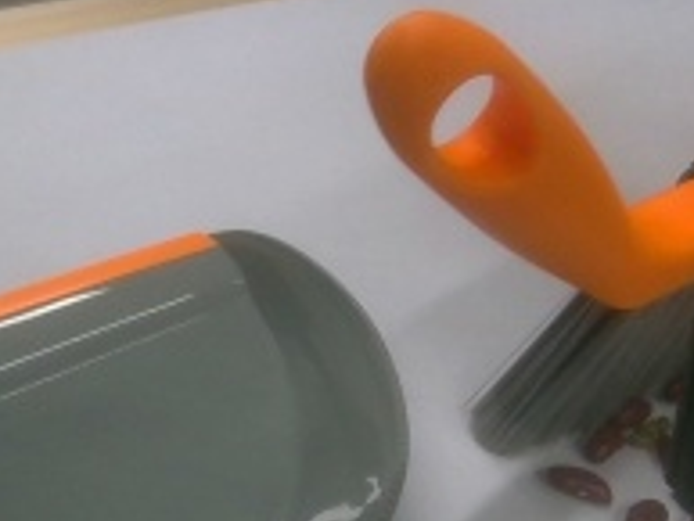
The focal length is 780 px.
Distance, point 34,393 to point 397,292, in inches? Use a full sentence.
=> Measured in 3D, the distance from point 34,393 to point 397,292 is 5.0 in.
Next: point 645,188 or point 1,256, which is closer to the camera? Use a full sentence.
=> Looking at point 645,188 and point 1,256, what sits nearer the lens is point 1,256.
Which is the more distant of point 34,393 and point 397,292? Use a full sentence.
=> Between point 34,393 and point 397,292, the object deeper in the scene is point 397,292.
